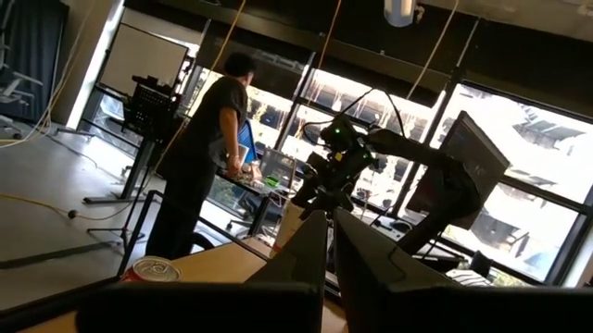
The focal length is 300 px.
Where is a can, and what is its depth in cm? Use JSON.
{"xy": [153, 268], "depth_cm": 33.8}
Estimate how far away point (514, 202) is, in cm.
316.6
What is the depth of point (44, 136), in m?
3.736
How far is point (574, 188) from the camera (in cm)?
299.1
